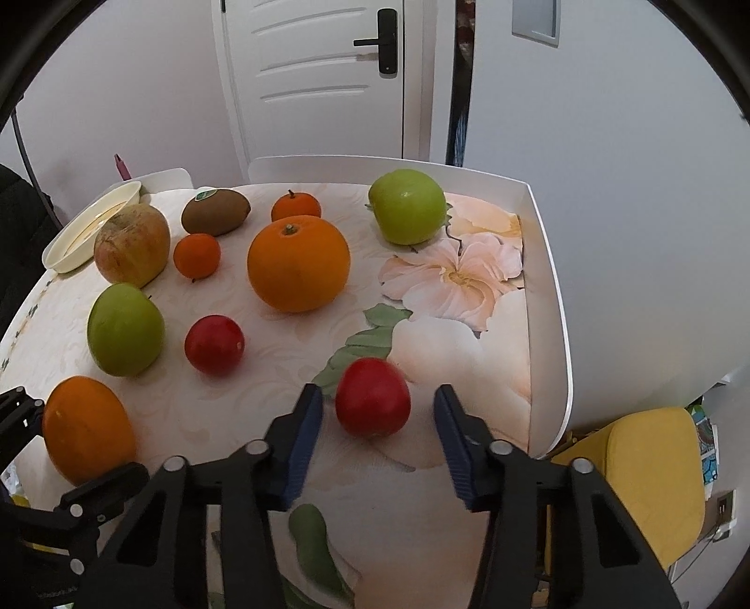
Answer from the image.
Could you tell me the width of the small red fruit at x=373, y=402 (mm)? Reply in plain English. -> The real width of the small red fruit at x=373, y=402 is roughly 29mm.
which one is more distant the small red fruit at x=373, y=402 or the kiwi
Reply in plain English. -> Comparing the small red fruit at x=373, y=402 with the kiwi, the object at greater depth is the kiwi.
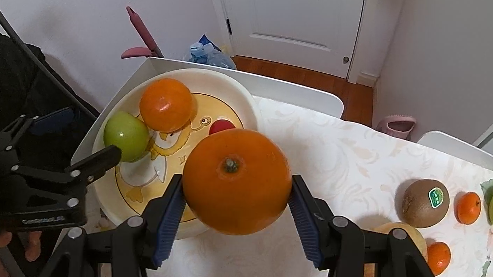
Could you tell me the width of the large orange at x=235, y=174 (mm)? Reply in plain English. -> The real width of the large orange at x=235, y=174 is roughly 53mm.
